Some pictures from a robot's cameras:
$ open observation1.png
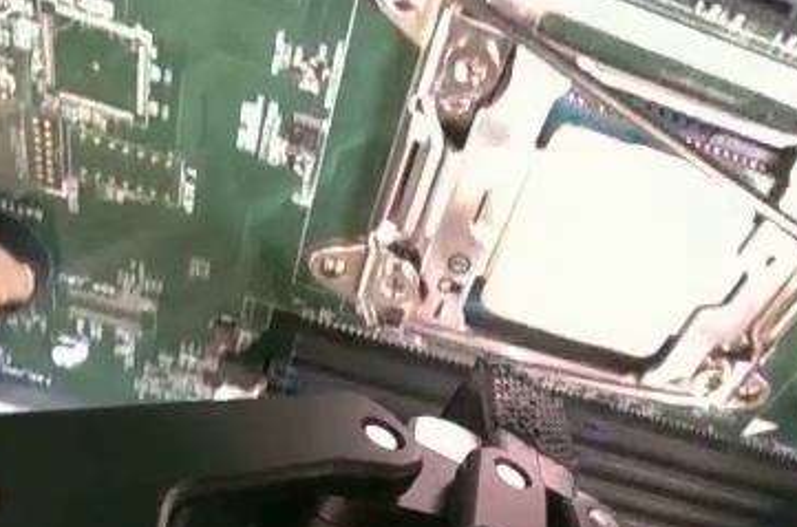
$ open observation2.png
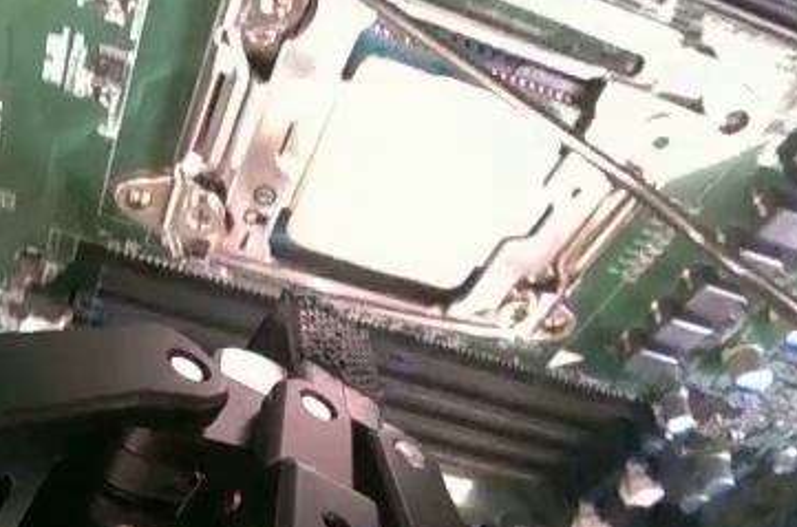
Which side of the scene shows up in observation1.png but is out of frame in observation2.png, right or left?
left
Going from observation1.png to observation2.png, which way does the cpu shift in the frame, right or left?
left
